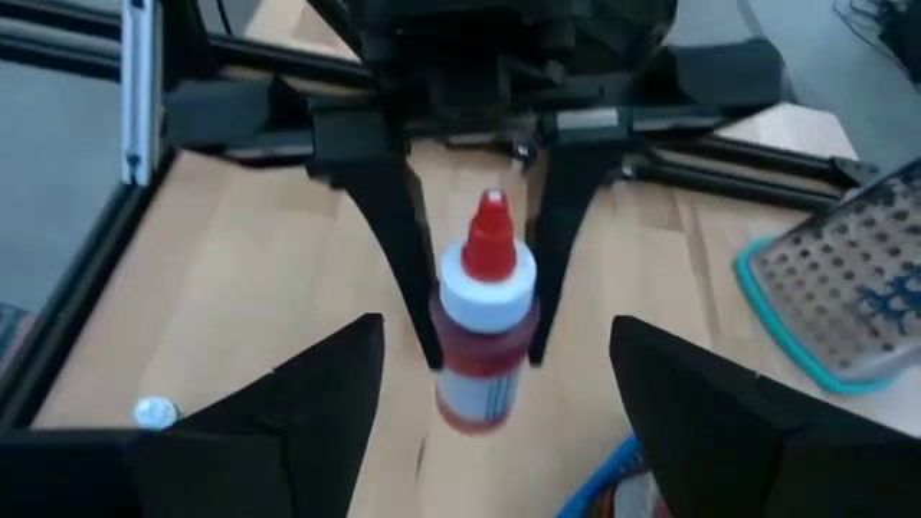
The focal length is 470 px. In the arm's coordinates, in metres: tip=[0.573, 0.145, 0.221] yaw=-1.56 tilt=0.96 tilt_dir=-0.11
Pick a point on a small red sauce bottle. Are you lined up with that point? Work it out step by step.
Small red sauce bottle: at (485, 315)
Spot straight below the gripper: (462, 404)
Offset right in the picture ≈ -0.001 m
Offset up in the picture ≈ 0.012 m
Picture right, in the arm's axes = (cos(yaw), sin(yaw)) = (cos(-1.56), sin(-1.56)) = (0.011, -1.000)
Picture up, in the arm's axes = (-sin(yaw), cos(yaw)) = (1.000, 0.011)
Move = offset right * picture right + offset up * picture up = -0.001 * (0.011, -1.000) + 0.012 * (1.000, 0.011) = (0.012, 0.001) m
Goal = tip + move = (0.573, 0.145) + (0.012, 0.001) = (0.585, 0.146) m
Distance to move = sqrt(0.012^2 + 0.001^2) = 0.012 m
Lined up (within 0.02 m)? 0.012 < 0.02, so yes
